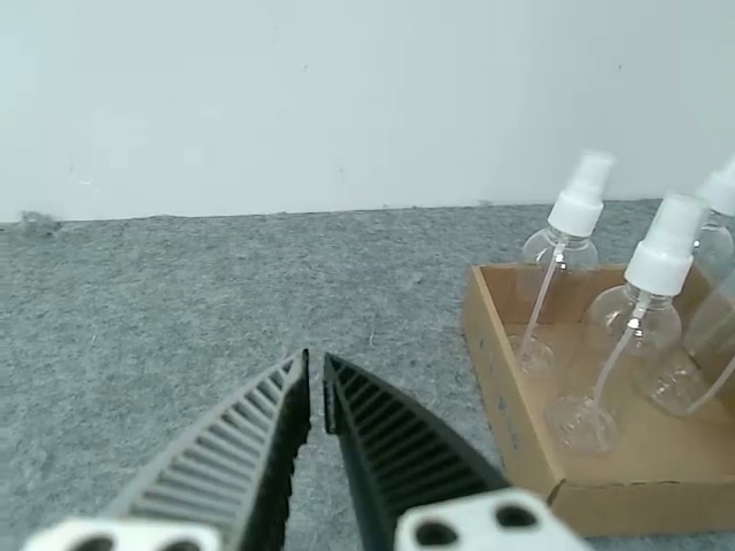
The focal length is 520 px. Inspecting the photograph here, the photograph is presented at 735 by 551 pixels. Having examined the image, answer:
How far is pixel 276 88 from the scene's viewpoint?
0.497 m

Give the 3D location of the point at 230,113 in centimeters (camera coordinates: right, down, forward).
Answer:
(-13.3, -16.2, 50.7)

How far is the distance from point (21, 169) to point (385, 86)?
36.4 cm

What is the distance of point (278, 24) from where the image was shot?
1.500ft

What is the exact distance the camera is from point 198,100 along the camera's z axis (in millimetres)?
495

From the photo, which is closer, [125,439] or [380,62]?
[125,439]

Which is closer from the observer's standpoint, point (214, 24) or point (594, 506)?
point (594, 506)

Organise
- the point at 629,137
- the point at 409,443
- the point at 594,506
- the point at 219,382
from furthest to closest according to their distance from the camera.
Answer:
the point at 629,137, the point at 219,382, the point at 594,506, the point at 409,443

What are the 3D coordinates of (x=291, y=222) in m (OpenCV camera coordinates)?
(-0.079, -0.060, 0.545)

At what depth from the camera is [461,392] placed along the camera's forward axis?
0.392 meters

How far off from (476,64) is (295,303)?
287 mm

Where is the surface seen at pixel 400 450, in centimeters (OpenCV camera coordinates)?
(0.6, 3.1, 9.5)

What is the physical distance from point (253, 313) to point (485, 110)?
31.3 cm

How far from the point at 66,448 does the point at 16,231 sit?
0.947 feet

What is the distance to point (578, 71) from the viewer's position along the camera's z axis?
51.8 centimetres

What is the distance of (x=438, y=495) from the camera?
0.275 feet

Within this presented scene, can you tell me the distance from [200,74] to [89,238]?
19.6 cm

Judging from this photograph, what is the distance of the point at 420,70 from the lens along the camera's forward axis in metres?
0.500

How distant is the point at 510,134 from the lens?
0.555 metres

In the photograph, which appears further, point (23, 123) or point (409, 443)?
point (23, 123)

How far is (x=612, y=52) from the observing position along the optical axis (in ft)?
1.667

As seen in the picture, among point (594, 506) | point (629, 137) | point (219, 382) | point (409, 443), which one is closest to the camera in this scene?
point (409, 443)

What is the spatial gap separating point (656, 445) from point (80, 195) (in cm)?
55.7
